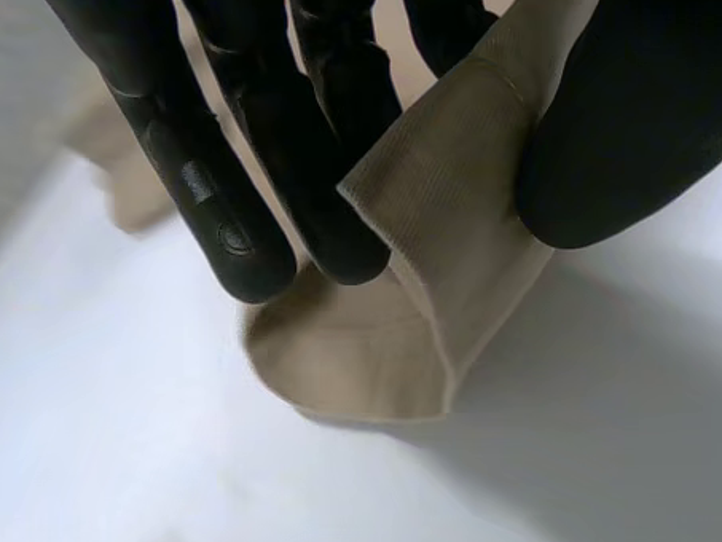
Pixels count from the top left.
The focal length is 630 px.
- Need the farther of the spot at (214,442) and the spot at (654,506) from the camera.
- the spot at (214,442)
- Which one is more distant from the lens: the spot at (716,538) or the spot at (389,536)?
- the spot at (389,536)
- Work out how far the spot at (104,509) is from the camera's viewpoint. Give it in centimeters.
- ~31.4 centimetres
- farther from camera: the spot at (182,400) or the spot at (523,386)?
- the spot at (182,400)
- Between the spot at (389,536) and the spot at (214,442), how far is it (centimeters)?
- ~11.3 centimetres
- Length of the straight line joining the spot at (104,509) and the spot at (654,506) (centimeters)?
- ~26.4 centimetres
